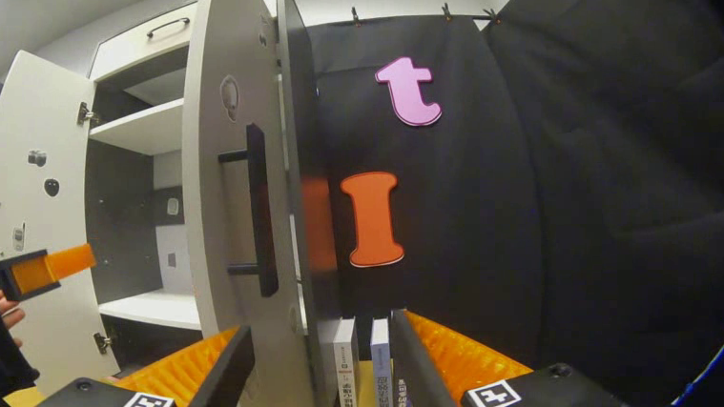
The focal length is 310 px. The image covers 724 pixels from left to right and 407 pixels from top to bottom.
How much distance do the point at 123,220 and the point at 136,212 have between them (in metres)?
0.068

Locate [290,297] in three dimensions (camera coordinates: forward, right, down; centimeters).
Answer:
(36.8, -8.9, 13.9)

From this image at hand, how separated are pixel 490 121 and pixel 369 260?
24.32 inches

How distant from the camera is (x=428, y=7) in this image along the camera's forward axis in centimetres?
132.4

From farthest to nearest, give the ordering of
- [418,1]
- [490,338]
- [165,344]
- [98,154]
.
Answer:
[418,1], [490,338], [165,344], [98,154]

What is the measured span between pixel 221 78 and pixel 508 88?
3.192ft

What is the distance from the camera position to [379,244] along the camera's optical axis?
2.853 ft

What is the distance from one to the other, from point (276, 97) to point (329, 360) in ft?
1.625

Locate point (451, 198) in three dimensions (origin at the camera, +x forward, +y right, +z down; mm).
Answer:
(875, 267, -14)

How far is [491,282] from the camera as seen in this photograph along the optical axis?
85.9cm

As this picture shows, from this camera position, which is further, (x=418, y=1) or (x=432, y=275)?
(x=418, y=1)

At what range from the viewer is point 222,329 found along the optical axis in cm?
19.1

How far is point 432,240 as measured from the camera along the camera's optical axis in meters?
0.871

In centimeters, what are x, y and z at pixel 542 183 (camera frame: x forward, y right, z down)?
(85.5, 58.3, -6.5)

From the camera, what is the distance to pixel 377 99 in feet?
2.940

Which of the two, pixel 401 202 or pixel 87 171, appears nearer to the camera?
pixel 87 171

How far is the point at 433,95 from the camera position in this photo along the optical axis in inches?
35.38

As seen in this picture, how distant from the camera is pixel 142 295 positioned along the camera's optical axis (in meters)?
0.626

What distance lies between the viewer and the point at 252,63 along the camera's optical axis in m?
0.324

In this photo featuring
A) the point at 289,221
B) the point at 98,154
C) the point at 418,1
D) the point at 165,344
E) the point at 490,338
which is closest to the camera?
the point at 289,221

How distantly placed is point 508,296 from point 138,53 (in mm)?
1251

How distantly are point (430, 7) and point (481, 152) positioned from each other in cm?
112.8

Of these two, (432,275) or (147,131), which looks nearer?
(147,131)
